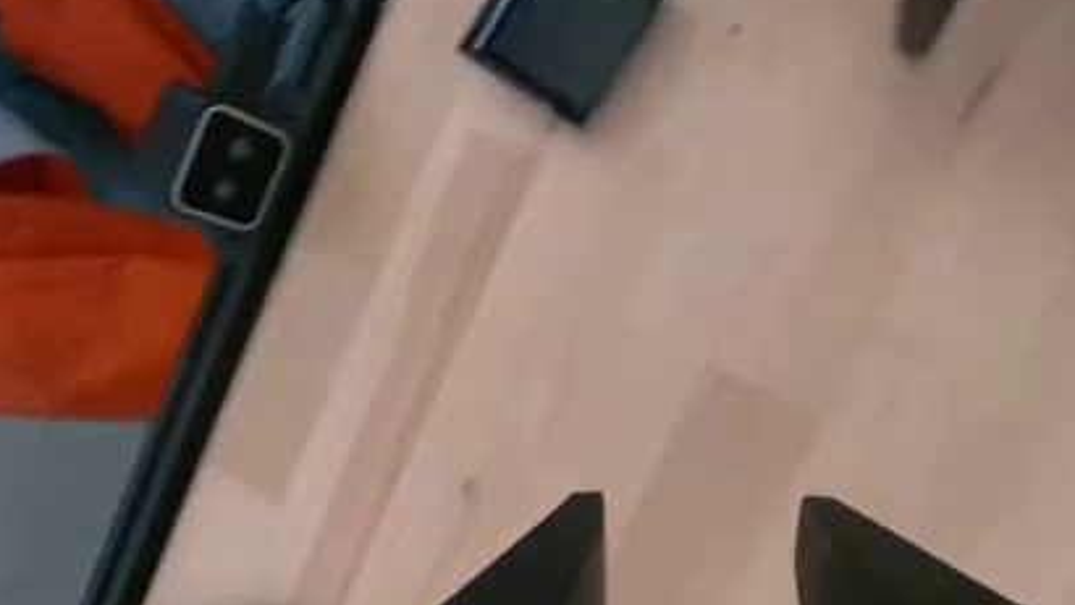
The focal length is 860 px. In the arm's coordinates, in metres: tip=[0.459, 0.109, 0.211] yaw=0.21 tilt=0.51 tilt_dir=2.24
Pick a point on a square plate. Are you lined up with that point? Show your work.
Square plate: at (565, 22)
Where the gripper would land: (785, 513)
Error right in the picture: about -0.076 m
Error up in the picture: about 0.181 m
Picture right, in the arm's axes = (cos(yaw), sin(yaw)) = (cos(0.21), sin(0.21)) = (0.978, 0.208)
Picture up, in the arm's axes = (-sin(yaw), cos(yaw)) = (-0.208, 0.978)
Move = error right * picture right + error up * picture up = -0.076 * (0.978, 0.208) + 0.181 * (-0.208, 0.978) = (-0.112, 0.161) m
New position = tip + move = (0.459, 0.109) + (-0.112, 0.161) = (0.347, 0.270) m
Length of the move = sqrt((-0.112)^2 + 0.161^2) = 0.196 m
Lined up (within 0.02 m)? 0.196 >= 0.02, so no
